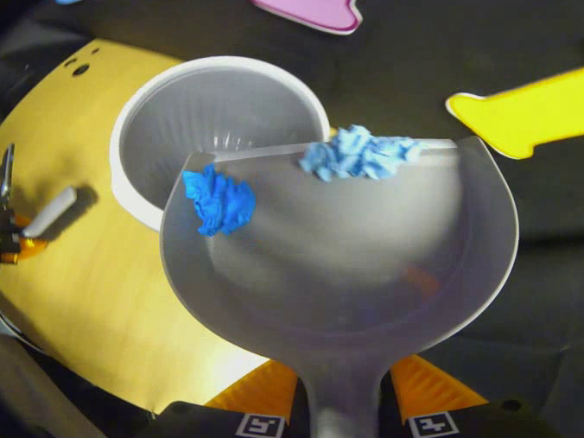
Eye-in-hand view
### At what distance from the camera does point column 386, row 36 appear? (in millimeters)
Point column 386, row 36 sits about 243 mm away.

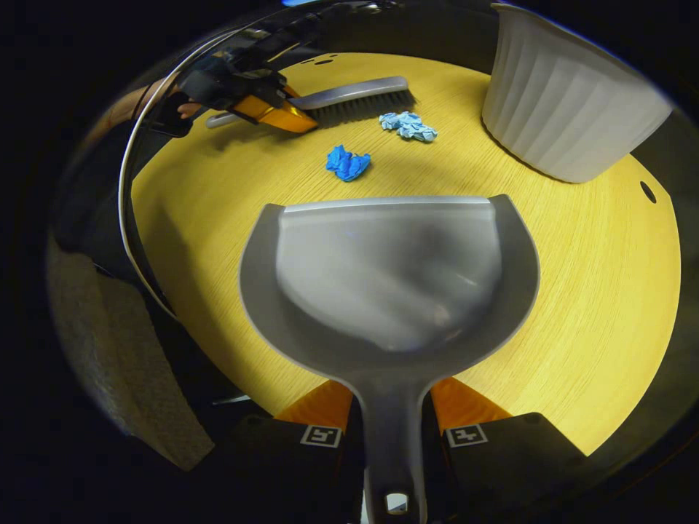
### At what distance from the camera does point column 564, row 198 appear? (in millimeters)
Point column 564, row 198 sits about 173 mm away.

